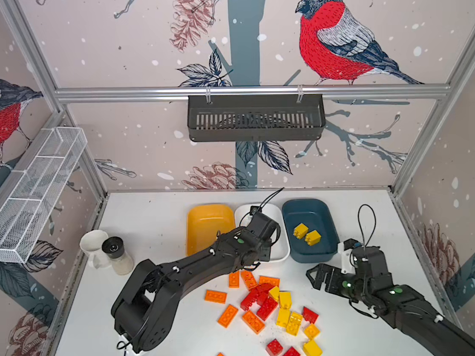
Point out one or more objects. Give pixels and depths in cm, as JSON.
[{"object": "yellow lego brick", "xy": [312, 350], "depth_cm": 82.8}, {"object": "small red lego brick", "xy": [273, 348], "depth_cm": 81.2}, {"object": "red lego brick", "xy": [310, 316], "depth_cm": 88.0}, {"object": "orange lego brick", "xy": [227, 314], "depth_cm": 90.2}, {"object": "white cup", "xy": [91, 241], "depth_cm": 96.0}, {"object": "black lidded shaker jar", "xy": [113, 245], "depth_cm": 93.0}]
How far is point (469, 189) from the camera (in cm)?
89.8
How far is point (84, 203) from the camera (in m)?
1.17
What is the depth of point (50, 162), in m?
0.88
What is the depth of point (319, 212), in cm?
112.4
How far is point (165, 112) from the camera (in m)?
1.02
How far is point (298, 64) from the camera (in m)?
0.91
